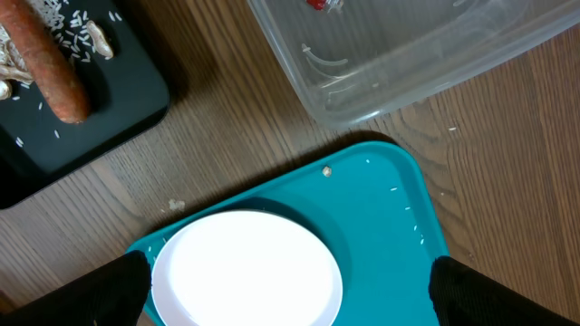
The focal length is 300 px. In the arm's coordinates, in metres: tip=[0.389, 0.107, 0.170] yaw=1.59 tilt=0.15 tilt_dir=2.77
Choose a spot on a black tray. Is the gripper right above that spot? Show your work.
Black tray: pixel (123, 81)
Spot straight below the gripper: (280, 139)
Offset right in the picture ≈ -0.128 m
Offset up in the picture ≈ 0.050 m
Picture right, in the arm's axes = (cos(yaw), sin(yaw)) = (cos(1.59), sin(1.59)) = (-0.019, 1.000)
Picture up, in the arm's axes = (-sin(yaw), cos(yaw)) = (-1.000, -0.019)
Move = offset right · picture right + offset up · picture up = -0.128 · (-0.019, 1.000) + 0.050 · (-1.000, -0.019) = (-0.048, -0.129) m
Goal = tip + move = (0.389, 0.107) + (-0.048, -0.129) = (0.341, -0.022) m
Length of the move = √((-0.048)² + (-0.129)²) = 0.138 m
Lined up (within 0.02 m)? 0.138 ≥ 0.02, so no
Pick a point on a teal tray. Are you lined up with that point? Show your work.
Teal tray: pixel (363, 207)
Spot straight below the gripper: (280, 139)
Offset right in the picture ≈ 0.080 m
Offset up in the picture ≈ -0.067 m
Picture right, in the arm's axes = (cos(yaw), sin(yaw)) = (cos(1.59), sin(1.59)) = (-0.019, 1.000)
Picture up, in the arm's axes = (-sin(yaw), cos(yaw)) = (-1.000, -0.019)
Move = offset right · picture right + offset up · picture up = 0.080 · (-0.019, 1.000) + (-0.067) · (-1.000, -0.019) = (0.065, 0.081) m
Goal = tip + move = (0.389, 0.107) + (0.065, 0.081) = (0.454, 0.188) m
Length of the move = √(0.065² + 0.081²) = 0.104 m
Lined up (within 0.02 m)? 0.104 ≥ 0.02, so no
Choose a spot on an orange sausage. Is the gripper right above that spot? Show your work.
Orange sausage: pixel (59, 84)
Spot straight below the gripper: (280, 139)
Offset right in the picture ≈ -0.163 m
Offset up in the picture ≈ 0.049 m
Picture right, in the arm's axes = (cos(yaw), sin(yaw)) = (cos(1.59), sin(1.59)) = (-0.019, 1.000)
Picture up, in the arm's axes = (-sin(yaw), cos(yaw)) = (-1.000, -0.019)
Move = offset right · picture right + offset up · picture up = -0.163 · (-0.019, 1.000) + 0.049 · (-1.000, -0.019) = (-0.046, -0.164) m
Goal = tip + move = (0.389, 0.107) + (-0.046, -0.164) = (0.343, -0.057) m
Length of the move = √((-0.046)² + (-0.164)²) = 0.170 m
Lined up (within 0.02 m)? 0.170 ≥ 0.02, so no
